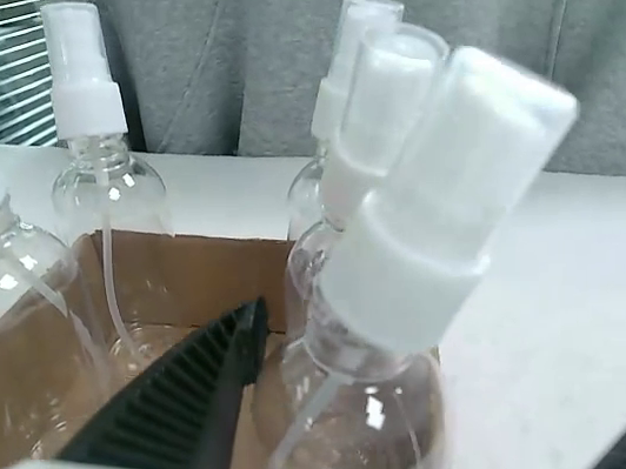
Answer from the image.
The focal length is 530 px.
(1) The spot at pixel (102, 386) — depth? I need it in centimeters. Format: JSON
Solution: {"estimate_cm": 23.5}
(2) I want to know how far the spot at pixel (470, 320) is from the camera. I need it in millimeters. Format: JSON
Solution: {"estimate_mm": 291}
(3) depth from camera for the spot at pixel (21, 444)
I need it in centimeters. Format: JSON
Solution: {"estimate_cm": 20.9}
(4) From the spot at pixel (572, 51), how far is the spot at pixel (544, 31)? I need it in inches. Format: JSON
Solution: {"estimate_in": 0.9}
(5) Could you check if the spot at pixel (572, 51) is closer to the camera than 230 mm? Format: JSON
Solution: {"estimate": false}
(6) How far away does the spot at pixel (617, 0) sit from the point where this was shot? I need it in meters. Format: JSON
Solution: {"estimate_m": 0.351}
